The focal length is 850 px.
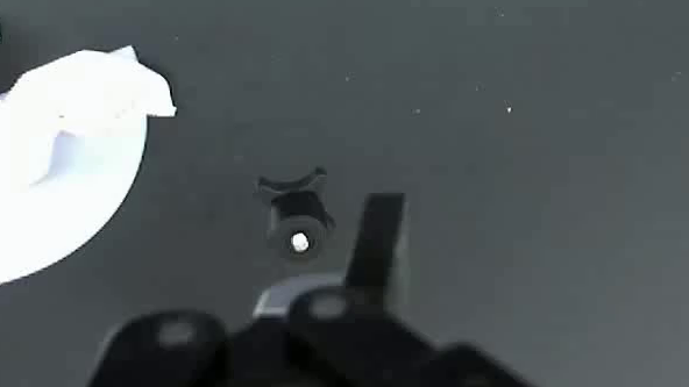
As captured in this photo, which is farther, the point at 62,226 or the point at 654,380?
the point at 654,380

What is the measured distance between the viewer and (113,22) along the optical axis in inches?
22.54

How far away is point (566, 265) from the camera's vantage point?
2.256ft

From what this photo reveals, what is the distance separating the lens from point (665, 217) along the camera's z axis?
26.82 inches

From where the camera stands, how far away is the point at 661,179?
0.665m

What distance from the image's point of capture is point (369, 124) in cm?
62.0

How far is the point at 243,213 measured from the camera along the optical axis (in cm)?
63.8

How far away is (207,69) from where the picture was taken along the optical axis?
0.591 meters

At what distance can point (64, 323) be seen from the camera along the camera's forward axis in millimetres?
658

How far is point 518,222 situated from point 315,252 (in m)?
0.159

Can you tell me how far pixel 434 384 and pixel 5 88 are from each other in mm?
546

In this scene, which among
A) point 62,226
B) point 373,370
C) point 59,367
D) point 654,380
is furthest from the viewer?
point 654,380

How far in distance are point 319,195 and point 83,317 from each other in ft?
0.619

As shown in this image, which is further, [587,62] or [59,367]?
[59,367]

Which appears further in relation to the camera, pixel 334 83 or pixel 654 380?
pixel 654 380

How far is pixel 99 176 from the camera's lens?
613 millimetres

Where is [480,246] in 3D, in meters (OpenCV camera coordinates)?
(0.108, 0.043, 0.672)

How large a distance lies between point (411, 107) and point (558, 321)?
0.768 feet

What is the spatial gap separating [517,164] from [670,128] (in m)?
0.129

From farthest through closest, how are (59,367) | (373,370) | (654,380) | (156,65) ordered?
(654,380) → (59,367) → (156,65) → (373,370)

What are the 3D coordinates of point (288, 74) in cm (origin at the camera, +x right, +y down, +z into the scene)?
(-3.8, -8.2, 59.8)

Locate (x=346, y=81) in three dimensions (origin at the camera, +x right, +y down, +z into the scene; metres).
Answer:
(0.002, -0.079, 0.604)

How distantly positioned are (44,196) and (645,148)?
17.30 inches
